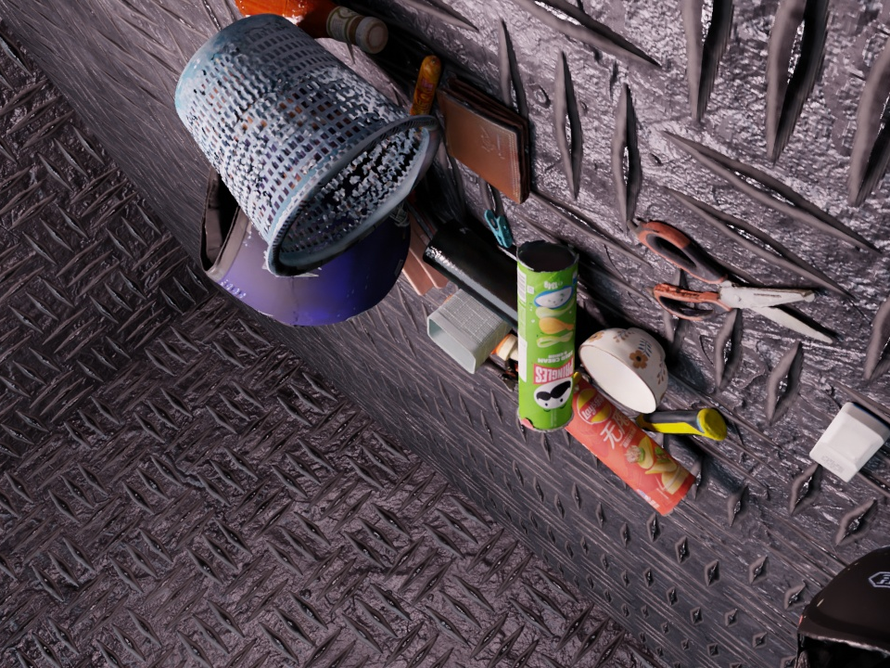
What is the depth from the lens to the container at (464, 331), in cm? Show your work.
Edge pixels: (435, 309), (489, 356)
Actual span across the line of sight ~ 10.0 cm
Apparent span = sqrt((489 - 435)**2 + (356 - 309)**2) = 72 px
Focal length ~ 850 px
Depth = focal length * actual span / apparent span = 850 * 10.0 / 72 = 118.1 cm
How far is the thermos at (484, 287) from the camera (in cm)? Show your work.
Edge pixels: (465, 226), (474, 372)
Actual span across the line of sight ~ 18.8 cm
Apparent span = sqrt((474 - 465)**2 + (372 - 226)**2) = 146 px
Depth = focal length * actual span / apparent span = 850 * 18.8 / 146 = 109.5 cm
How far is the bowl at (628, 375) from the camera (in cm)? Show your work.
Edge pixels: (579, 357), (665, 357)
Actual span across the line of sight ~ 10.1 cm
Apparent span = 665 - 579 = 86 px
Depth = focal length * actual span / apparent span = 850 * 10.1 / 86 = 99.8 cm
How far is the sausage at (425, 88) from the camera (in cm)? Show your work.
Edge pixels: (434, 55), (419, 115)
Actual span across the line of sight ~ 6.6 cm
Apparent span = sqrt((434 - 419)**2 + (115 - 55)**2) = 62 px
Depth = focal length * actual span / apparent span = 850 * 6.6 / 62 = 90.5 cm
